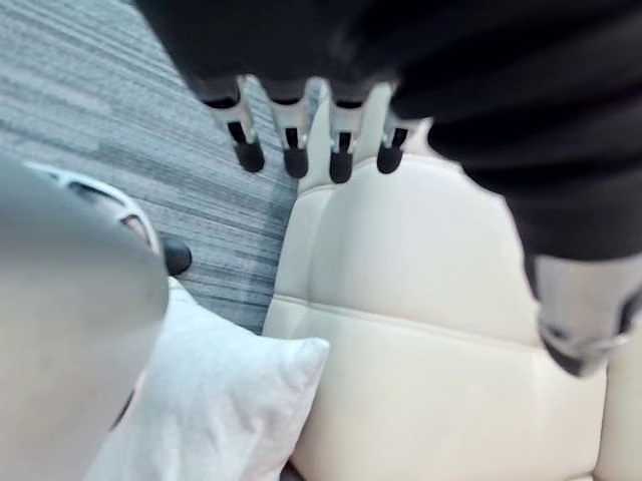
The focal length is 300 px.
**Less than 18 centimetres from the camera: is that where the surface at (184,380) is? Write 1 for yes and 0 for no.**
0

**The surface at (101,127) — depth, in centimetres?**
47.8

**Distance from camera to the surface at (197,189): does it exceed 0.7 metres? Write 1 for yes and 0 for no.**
0

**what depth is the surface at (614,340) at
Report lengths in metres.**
0.119

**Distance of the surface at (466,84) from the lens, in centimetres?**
6.5

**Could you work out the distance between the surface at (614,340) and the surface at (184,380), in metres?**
0.293

